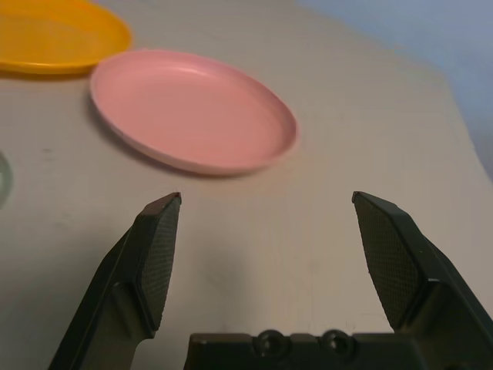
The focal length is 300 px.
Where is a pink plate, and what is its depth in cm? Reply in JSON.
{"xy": [192, 112], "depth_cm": 30.6}
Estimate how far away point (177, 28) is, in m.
0.44
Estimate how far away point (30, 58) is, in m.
0.28
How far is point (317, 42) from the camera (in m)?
0.58
